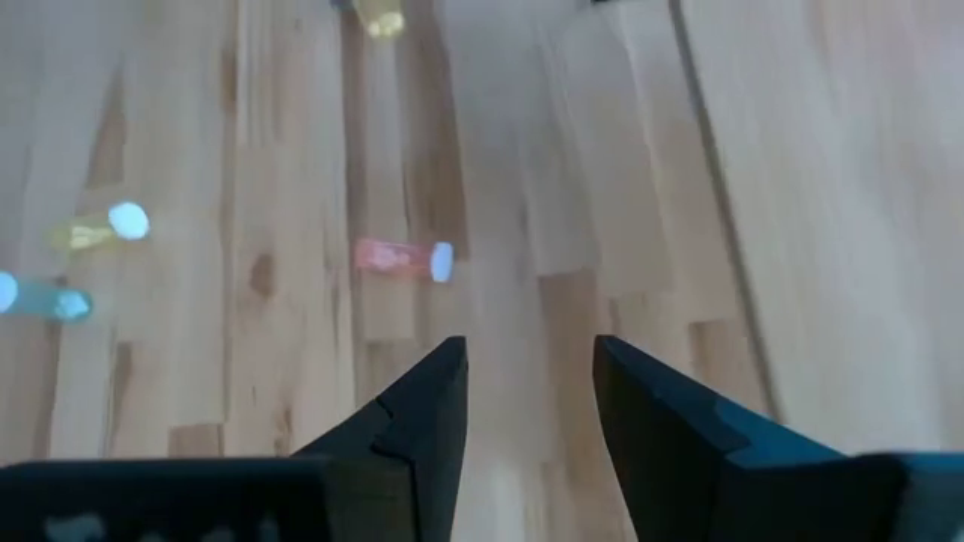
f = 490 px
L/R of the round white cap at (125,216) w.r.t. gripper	Left
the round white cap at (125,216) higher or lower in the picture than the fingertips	Higher
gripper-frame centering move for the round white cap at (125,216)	Left by 0.279 m, then down by 0.031 m
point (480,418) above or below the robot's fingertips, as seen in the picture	Below
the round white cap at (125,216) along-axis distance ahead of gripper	0.249 m
